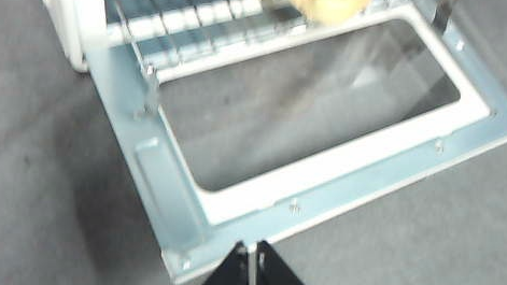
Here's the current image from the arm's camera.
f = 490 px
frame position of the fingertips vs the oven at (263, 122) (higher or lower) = Lower.
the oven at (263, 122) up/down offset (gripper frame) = Down: 0.049 m.
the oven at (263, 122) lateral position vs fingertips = Right: 0.008 m.
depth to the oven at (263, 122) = 0.380 m.
